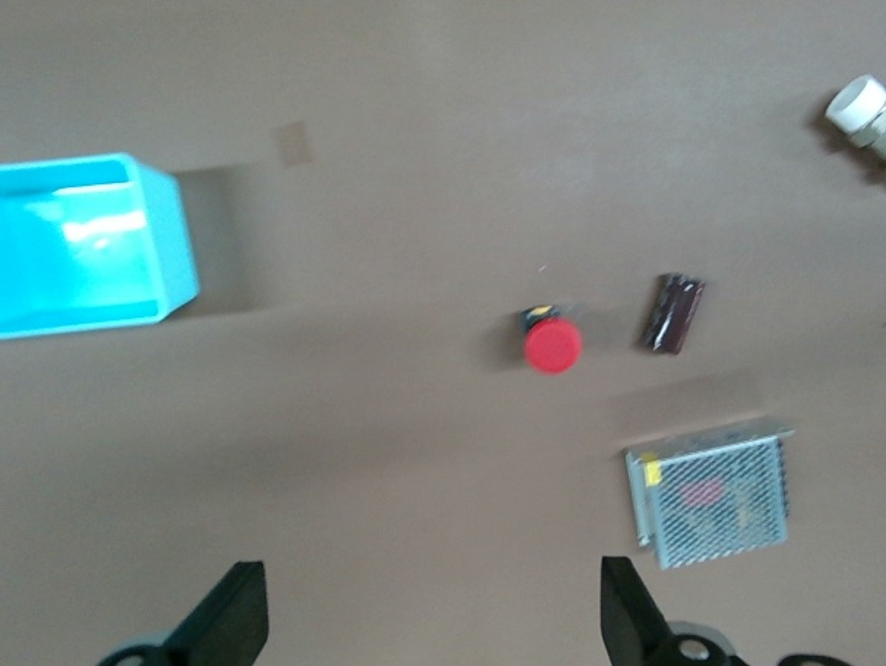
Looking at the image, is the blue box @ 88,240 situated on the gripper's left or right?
Left!

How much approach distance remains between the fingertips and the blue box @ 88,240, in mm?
Roughly 283 millimeters ahead of the tips.

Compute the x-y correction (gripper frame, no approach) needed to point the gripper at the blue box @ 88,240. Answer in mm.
Move the gripper 288 millimeters to the left and 128 millimeters up.

